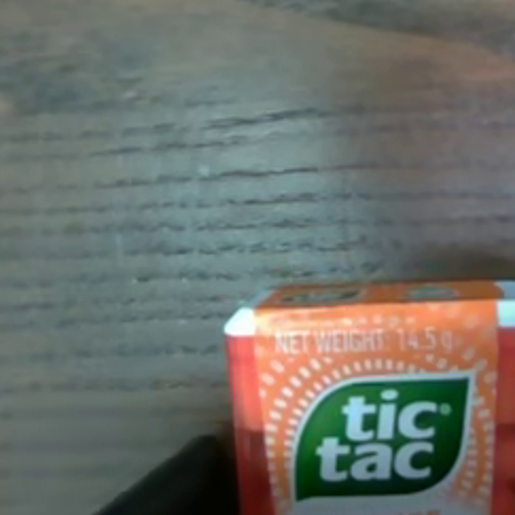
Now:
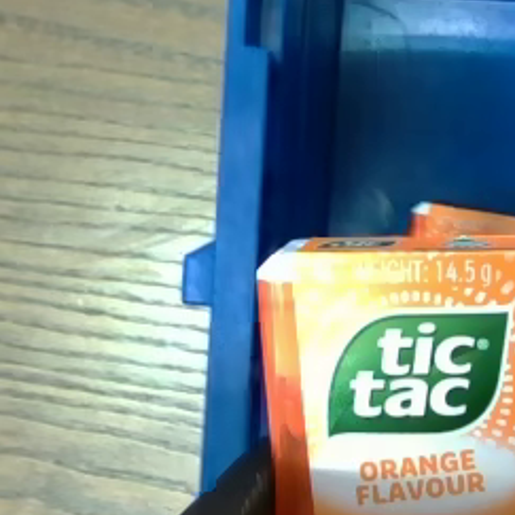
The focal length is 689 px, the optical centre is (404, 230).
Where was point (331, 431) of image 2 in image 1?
moved
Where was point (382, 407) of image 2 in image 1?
moved
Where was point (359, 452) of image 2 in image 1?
moved
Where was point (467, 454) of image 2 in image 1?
moved
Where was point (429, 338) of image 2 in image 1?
moved
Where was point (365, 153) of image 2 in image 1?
out of view
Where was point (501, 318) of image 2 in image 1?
moved
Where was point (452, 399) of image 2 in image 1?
moved
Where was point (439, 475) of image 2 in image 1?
moved
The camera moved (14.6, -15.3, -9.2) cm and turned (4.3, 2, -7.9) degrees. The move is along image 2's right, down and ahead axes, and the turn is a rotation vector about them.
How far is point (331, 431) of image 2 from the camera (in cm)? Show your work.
Match in image 1: it moved, so can't triangulate
Depth ≈ 7.5 cm
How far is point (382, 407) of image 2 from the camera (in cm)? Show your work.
Match in image 1: it moved, so can't triangulate
Depth ≈ 7.4 cm
